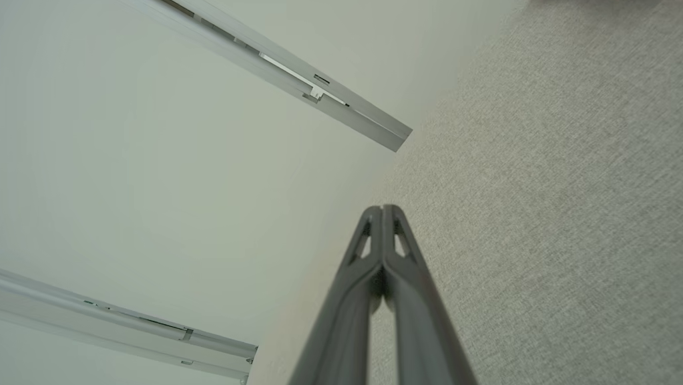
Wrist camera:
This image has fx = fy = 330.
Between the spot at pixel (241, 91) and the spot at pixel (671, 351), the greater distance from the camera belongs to the spot at pixel (241, 91).
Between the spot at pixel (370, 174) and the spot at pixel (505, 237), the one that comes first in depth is the spot at pixel (505, 237).
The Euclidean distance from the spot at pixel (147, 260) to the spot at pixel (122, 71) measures 59.5 cm.
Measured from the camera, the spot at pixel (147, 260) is 107.4 cm away.
